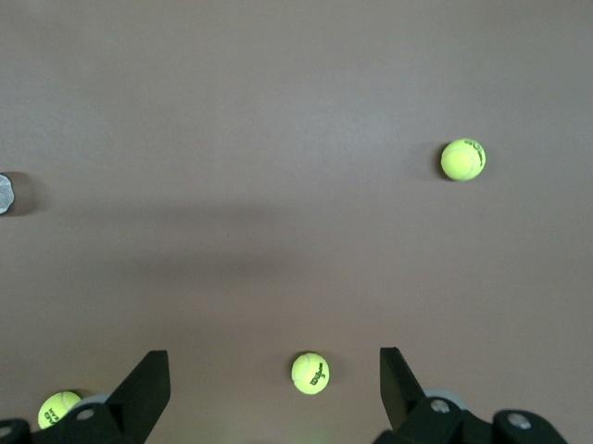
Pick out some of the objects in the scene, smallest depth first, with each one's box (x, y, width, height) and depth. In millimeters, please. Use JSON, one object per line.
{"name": "yellow tennis ball", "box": [441, 139, 45, 42], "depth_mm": 560}
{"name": "light blue object", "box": [0, 175, 15, 40], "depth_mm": 603}
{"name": "yellow tennis ball", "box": [291, 352, 39, 43], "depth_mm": 616}

